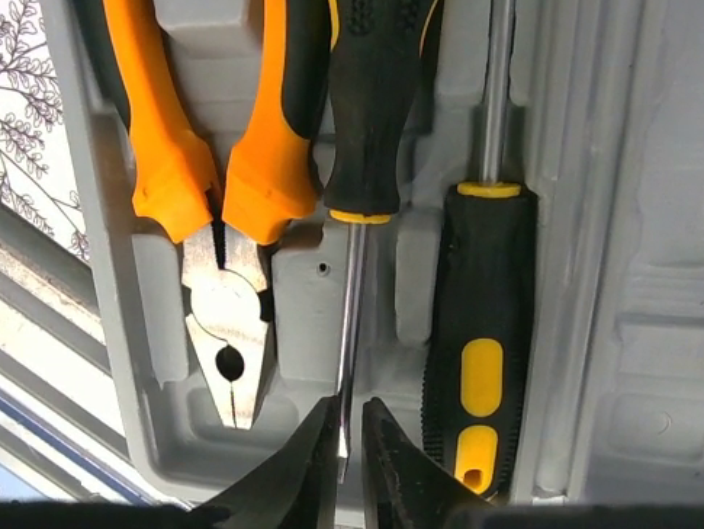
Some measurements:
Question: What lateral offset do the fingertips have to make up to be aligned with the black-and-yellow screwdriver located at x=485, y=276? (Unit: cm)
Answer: The side-to-side move that centers the gripper on the black-and-yellow screwdriver located at x=485, y=276 is 3.0 centimeters to the right.

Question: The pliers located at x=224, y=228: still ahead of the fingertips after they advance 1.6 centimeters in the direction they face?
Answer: yes

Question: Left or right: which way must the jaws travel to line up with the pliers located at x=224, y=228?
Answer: Measured against the claw, the pliers located at x=224, y=228 lies left.

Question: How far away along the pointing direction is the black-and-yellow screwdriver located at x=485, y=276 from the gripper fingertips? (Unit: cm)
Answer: Along where the gripper points, the separation between its tips and the black-and-yellow screwdriver located at x=485, y=276 is 1.2 centimeters.

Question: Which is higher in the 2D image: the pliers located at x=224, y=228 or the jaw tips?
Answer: In the 2D image, the pliers located at x=224, y=228 appears higher than the jaw tips.

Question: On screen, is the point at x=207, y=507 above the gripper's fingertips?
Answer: No.

